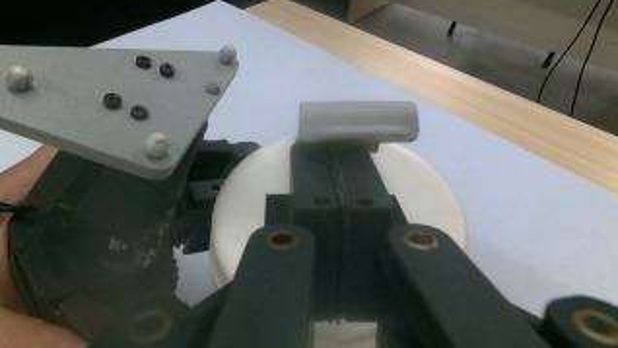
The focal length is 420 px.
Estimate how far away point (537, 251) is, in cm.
25.3
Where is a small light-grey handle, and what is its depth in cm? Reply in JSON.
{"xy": [356, 121], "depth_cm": 10.2}
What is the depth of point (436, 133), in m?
0.337
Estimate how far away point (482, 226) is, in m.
0.267
